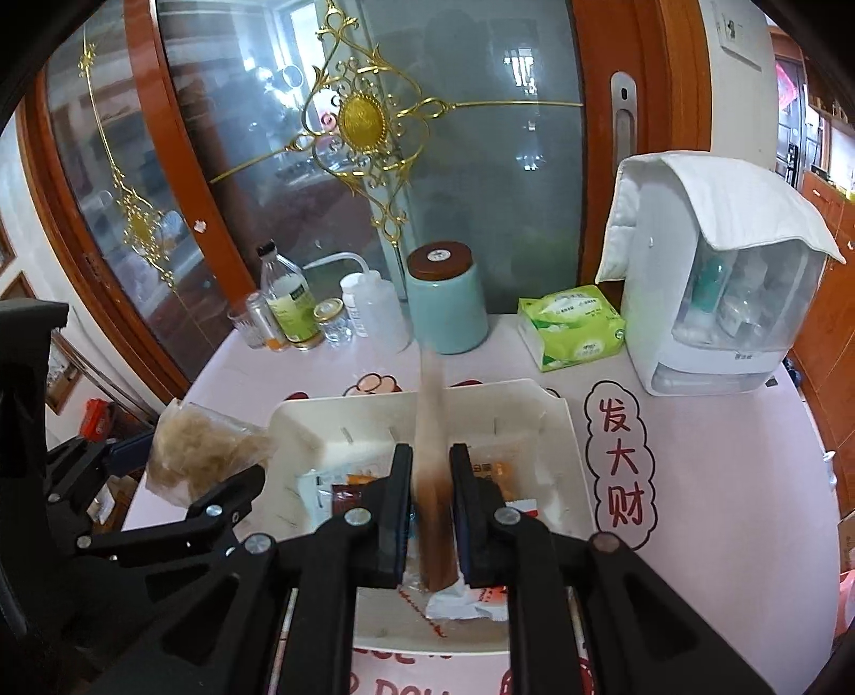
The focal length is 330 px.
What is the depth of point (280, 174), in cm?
41.3
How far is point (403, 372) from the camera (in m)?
0.474
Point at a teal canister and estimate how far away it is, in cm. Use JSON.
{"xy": [445, 305], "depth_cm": 41.7}
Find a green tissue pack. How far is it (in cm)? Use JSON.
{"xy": [571, 326], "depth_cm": 38.8}
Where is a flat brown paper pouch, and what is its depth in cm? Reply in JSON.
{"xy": [434, 471], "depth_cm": 10.2}
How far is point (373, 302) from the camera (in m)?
0.442
